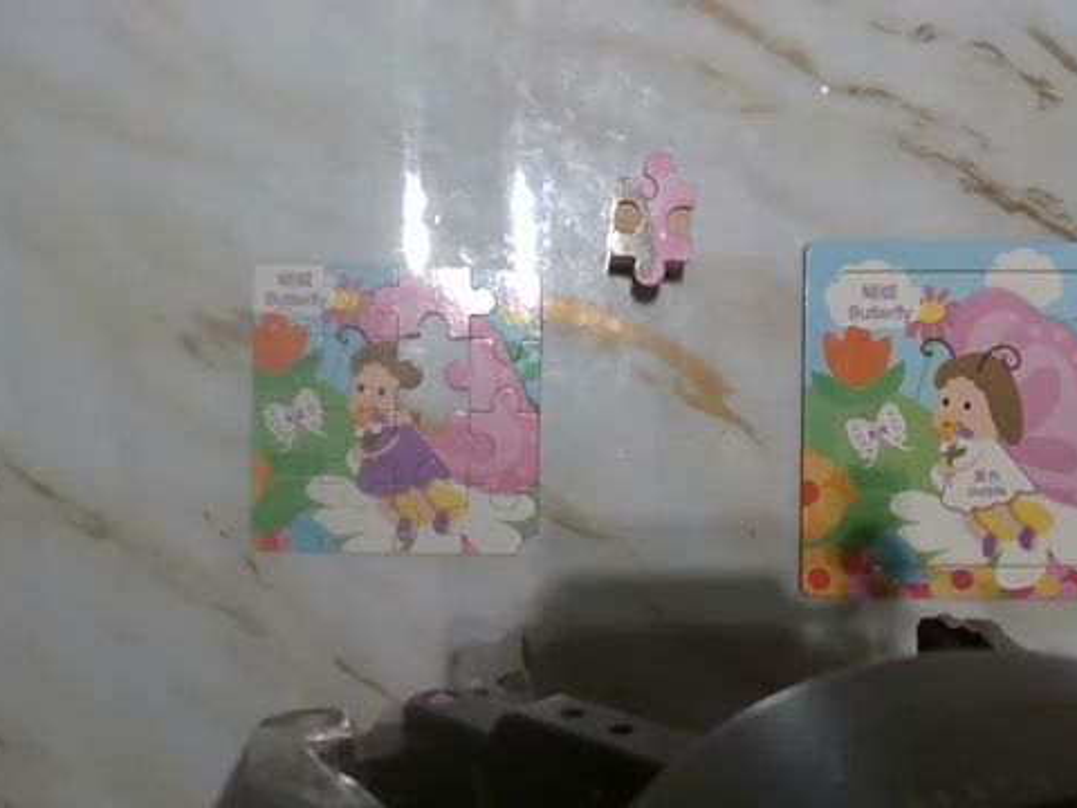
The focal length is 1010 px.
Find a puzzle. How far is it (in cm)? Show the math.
Pixel: (387, 474)
Endpoints: (254, 407), (537, 413)
Apparent size = √((537 - 254)² + (413 - 407)²) = 283 px
Actual size ≈ 11.8 cm
Depth = focal length · actual size / apparent size = 1010 · 11.8 / 283 = 42.1 cm
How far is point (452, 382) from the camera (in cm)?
42.6
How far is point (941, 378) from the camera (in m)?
0.424
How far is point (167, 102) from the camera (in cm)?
42.4
